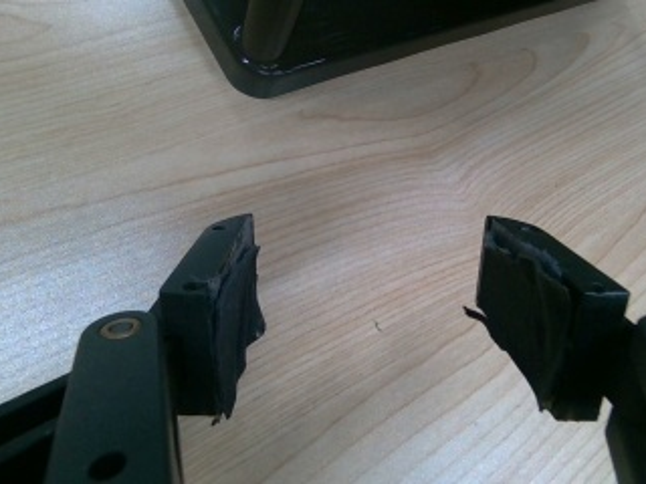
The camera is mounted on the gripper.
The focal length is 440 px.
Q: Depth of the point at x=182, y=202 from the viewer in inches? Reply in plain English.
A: Roughly 5.5 in from the viewpoint.
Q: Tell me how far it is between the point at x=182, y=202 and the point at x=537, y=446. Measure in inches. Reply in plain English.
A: Roughly 5.9 in.
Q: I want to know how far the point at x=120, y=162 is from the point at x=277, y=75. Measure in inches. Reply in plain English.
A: I'd say 2.4 in.
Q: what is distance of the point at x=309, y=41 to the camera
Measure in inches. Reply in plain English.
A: The depth is 6.4 in.
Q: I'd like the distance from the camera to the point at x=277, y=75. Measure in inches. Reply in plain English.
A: It's roughly 6.0 in from the lens.
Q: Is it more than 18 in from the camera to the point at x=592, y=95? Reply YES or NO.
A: NO
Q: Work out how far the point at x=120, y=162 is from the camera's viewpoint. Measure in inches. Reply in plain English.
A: 5.4 in or so.
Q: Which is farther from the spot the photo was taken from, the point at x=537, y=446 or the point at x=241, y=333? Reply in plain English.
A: I'd go with the point at x=537, y=446.
